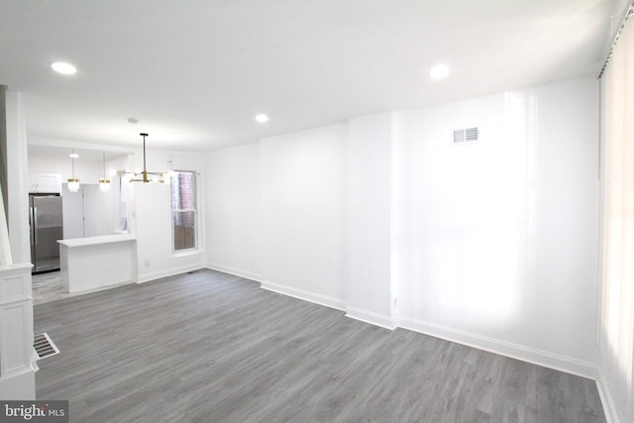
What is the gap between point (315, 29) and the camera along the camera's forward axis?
187 cm

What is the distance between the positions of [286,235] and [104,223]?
5.67 meters

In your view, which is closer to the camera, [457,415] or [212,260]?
[457,415]

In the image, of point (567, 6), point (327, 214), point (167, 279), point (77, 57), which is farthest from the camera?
point (167, 279)

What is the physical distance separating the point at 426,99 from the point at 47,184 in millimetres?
8386

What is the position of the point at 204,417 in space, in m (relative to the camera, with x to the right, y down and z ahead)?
(-0.89, 1.63, 2.27)

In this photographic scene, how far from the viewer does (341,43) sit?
2.04 metres

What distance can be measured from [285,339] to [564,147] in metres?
3.60

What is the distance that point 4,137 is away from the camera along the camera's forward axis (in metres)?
2.84

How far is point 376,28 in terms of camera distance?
1866mm

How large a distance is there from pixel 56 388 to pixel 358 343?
9.70 feet

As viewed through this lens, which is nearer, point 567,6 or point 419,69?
point 567,6

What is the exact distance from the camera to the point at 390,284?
3752 mm

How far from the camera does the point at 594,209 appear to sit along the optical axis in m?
2.63

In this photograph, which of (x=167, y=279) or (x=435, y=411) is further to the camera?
(x=167, y=279)

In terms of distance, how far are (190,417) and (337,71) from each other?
10.1 feet

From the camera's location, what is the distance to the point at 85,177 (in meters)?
7.36

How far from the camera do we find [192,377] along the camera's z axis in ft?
9.12

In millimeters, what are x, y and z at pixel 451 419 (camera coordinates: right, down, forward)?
(1042, 1615, 2234)

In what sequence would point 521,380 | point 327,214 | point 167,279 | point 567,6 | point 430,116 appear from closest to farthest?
point 567,6 < point 521,380 < point 430,116 < point 327,214 < point 167,279

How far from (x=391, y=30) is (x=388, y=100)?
1459mm

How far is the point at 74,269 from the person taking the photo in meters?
5.27

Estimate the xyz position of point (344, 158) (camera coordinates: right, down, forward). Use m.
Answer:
(0.41, -0.80, 4.32)
